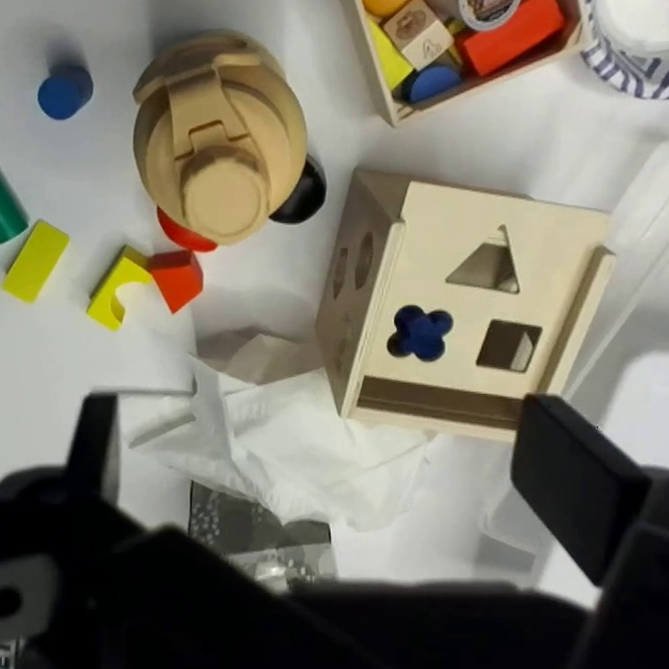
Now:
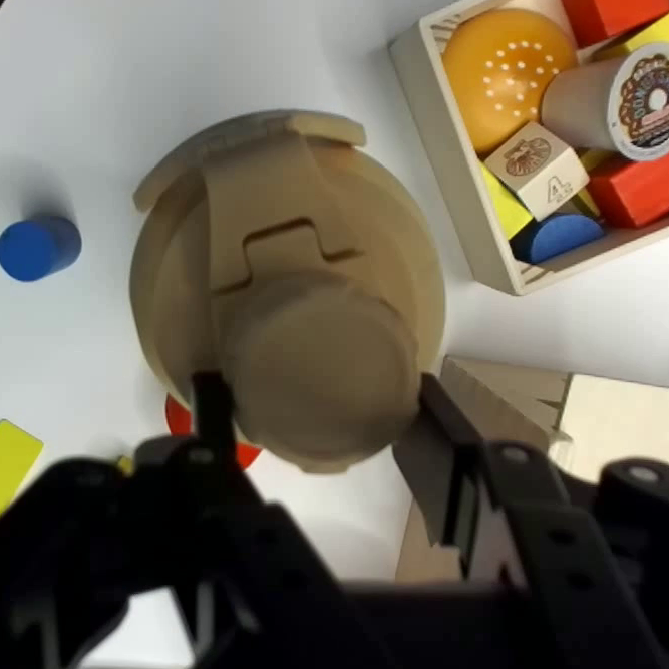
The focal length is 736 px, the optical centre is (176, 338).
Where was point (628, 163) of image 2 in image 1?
[474, 32]
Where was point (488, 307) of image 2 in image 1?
[383, 133]
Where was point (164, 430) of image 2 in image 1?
[158, 228]
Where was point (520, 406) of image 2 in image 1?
[382, 203]
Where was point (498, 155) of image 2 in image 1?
[393, 22]
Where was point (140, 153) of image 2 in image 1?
[135, 18]
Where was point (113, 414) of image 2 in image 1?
[120, 216]
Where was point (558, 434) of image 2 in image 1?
[397, 219]
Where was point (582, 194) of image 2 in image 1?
[451, 49]
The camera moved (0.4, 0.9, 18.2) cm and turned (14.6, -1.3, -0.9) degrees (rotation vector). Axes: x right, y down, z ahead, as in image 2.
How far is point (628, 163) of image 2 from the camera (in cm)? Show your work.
Match in image 1: (474, 32)
Lens distortion: small
Without the rotation = (474, 32) rotated by (-14.6, 1.3, 0.9) degrees = (476, 238)
Shift in x = 476 - 628 = -152 px
Pixels from centre = 476 - 176 = 300 px
Depth = (focal length * move right - pixels from centre * move ahead) / shift = (736 * 0.4 - 300 * 18.2) / (-152) = (294.4 - 5460) / (-152) = -5165.6 / (-152) = 34.0 cm
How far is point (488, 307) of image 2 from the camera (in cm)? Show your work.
Match in image 1: (383, 133)
Lens distortion: small
Without the rotation = (383, 133) rotated by (-14.6, 1.3, 0.9) degrees = (395, 328)
Shift in x = 395 - 488 = -93 px
Pixels from centre = 395 - 176 = 219 px
Depth = (focal length * move right - pixels from centre * move ahead) / shift = (736 * 0.4 - 219 * 18.2) / (-93) = (294.4 - 3985.8) / (-93) = -3691.4 / (-93) = 39.7 cm
